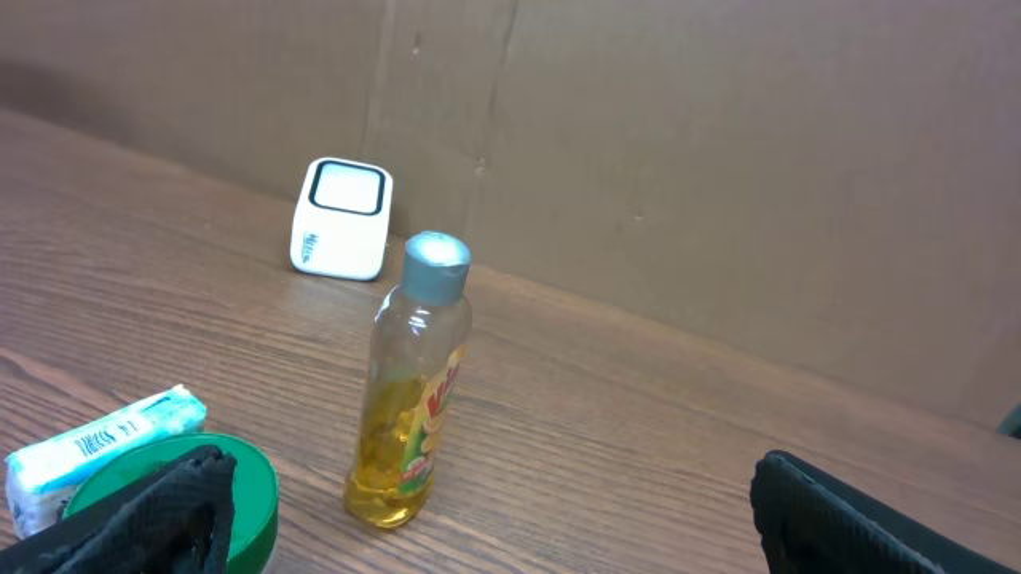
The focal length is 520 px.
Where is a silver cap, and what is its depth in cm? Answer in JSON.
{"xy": [436, 270], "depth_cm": 23.1}
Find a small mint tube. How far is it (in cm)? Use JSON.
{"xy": [104, 444], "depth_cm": 23.2}
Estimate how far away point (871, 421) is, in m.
0.539
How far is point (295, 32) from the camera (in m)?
0.602
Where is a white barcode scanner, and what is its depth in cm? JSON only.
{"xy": [340, 219], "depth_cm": 50.6}
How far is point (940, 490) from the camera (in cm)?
45.6
